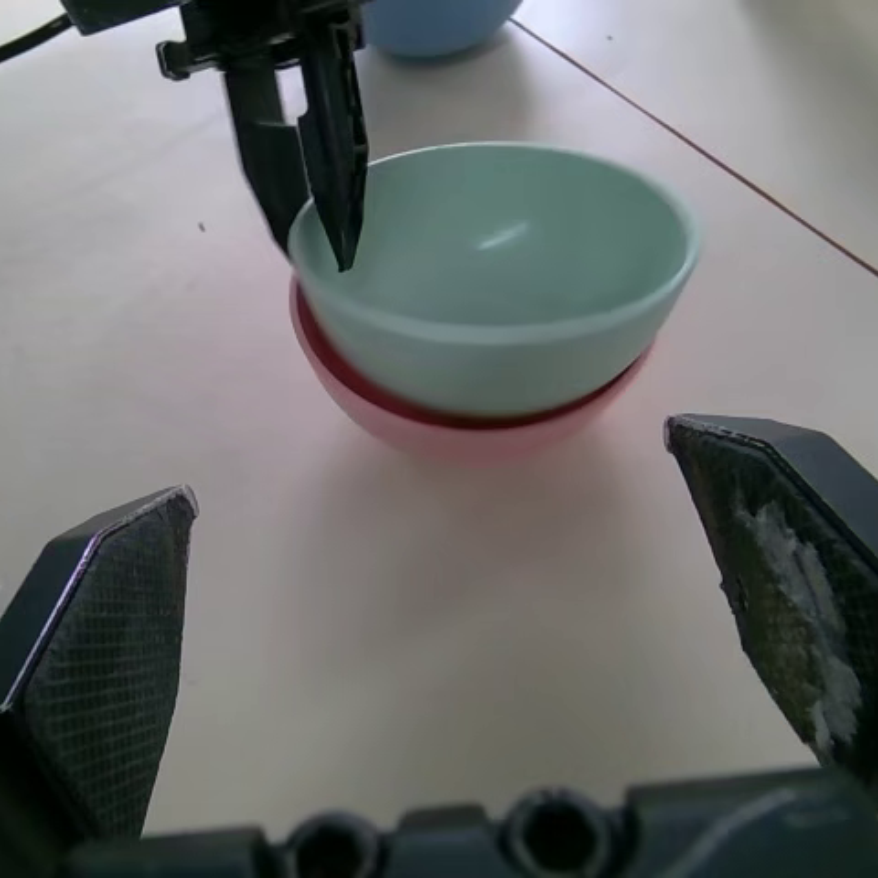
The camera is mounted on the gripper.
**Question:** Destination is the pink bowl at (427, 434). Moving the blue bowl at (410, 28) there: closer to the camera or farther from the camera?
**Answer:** closer

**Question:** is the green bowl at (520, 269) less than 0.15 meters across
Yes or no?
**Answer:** yes

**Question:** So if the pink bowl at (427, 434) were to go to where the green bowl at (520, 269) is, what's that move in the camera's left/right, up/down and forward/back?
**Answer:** right by 0.039 meters; up by 0.063 meters; forward by 0.048 meters

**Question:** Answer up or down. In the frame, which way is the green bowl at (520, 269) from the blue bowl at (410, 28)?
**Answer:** down

